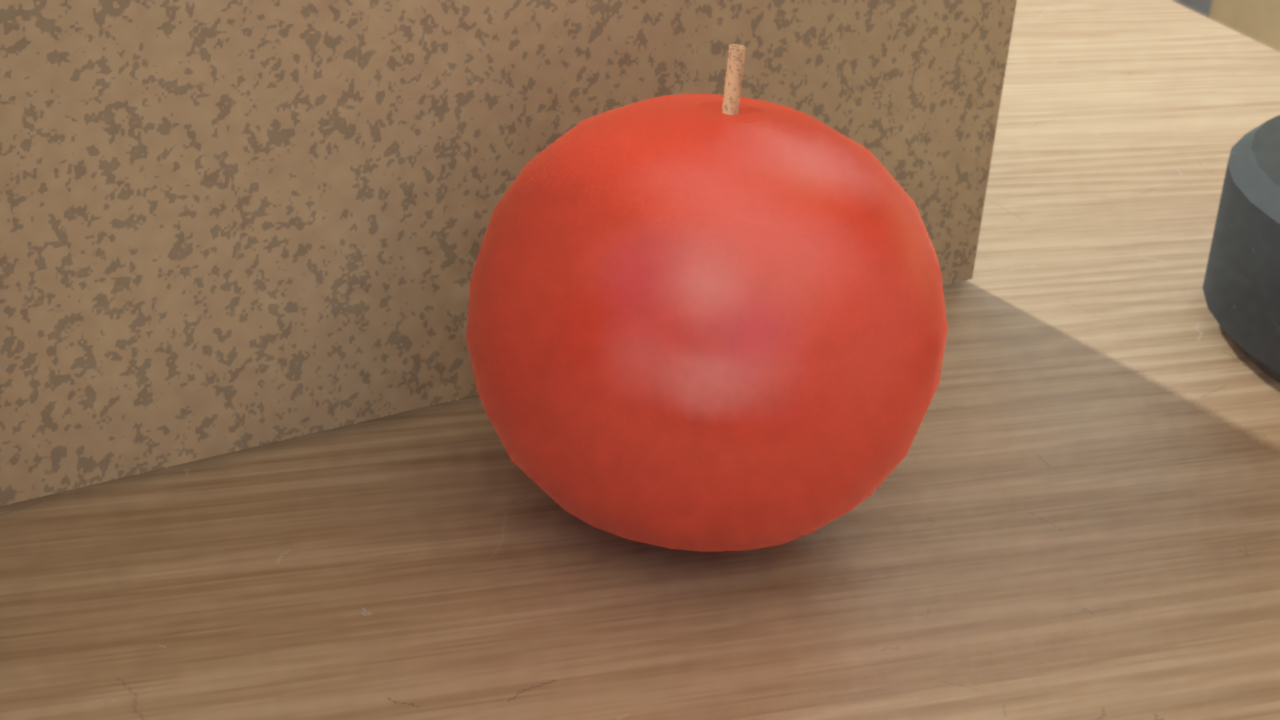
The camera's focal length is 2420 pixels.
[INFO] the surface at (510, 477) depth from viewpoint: 40 cm.
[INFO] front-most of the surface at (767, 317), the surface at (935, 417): The surface at (767, 317).
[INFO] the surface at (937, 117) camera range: 47 cm.
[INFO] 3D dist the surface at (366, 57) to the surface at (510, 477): 7 cm.
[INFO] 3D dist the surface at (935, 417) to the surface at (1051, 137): 18 cm.
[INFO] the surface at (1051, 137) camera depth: 60 cm.
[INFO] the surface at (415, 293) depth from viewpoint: 40 cm.
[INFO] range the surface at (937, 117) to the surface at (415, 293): 12 cm.
